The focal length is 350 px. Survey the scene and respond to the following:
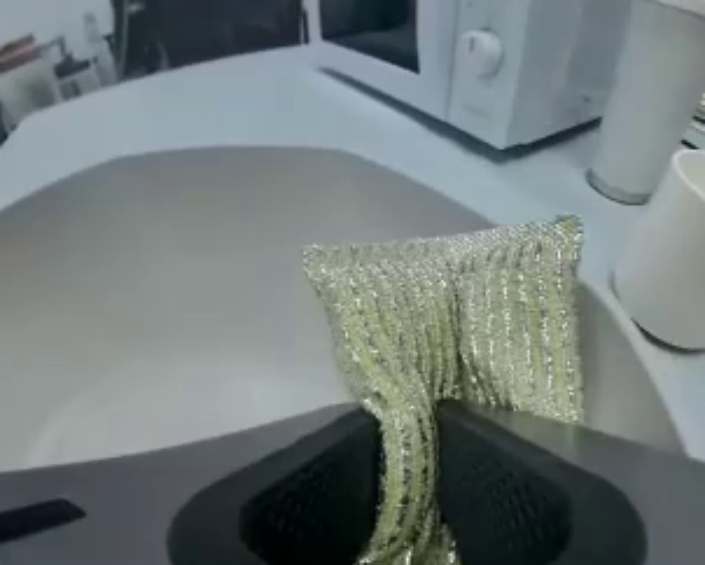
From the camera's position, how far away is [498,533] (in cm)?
7.5

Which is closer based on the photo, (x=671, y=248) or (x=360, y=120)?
(x=671, y=248)

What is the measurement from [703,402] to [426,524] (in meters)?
0.167

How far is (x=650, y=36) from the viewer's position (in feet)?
0.513

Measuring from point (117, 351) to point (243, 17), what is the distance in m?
1.173

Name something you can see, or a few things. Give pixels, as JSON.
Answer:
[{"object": "gold-green mesh scrubber", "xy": [451, 325]}]

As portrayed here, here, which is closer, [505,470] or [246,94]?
[505,470]

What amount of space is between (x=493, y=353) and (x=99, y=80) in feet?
11.915

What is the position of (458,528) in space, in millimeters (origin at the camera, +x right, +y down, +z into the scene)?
(28, 74, 93)

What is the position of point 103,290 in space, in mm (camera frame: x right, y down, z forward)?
(-125, 7, 165)

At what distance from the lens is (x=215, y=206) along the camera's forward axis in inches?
6.44

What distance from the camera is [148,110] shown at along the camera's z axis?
48.1 centimetres

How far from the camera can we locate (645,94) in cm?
18.2

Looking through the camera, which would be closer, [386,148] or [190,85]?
[386,148]

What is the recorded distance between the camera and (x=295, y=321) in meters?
0.175

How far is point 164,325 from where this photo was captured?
176mm

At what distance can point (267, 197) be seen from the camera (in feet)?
0.522

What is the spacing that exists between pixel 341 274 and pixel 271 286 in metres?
0.071
